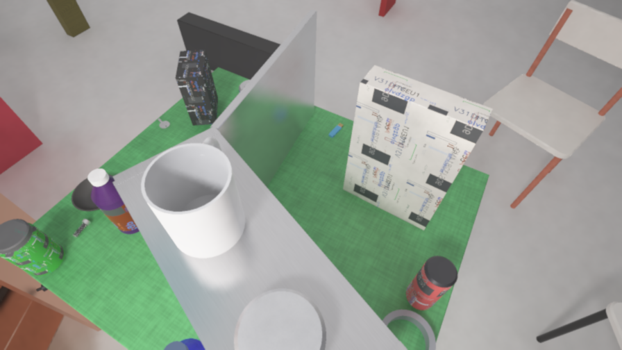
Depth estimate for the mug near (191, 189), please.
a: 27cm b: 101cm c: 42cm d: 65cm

c

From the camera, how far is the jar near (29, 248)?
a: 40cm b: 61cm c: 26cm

b

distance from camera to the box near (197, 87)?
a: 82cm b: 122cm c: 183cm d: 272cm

a

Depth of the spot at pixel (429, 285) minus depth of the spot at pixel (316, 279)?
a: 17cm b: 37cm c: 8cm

a

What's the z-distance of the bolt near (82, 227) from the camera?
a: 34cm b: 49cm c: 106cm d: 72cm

d

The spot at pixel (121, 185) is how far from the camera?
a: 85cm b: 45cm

b

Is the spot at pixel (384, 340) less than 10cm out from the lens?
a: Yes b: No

b

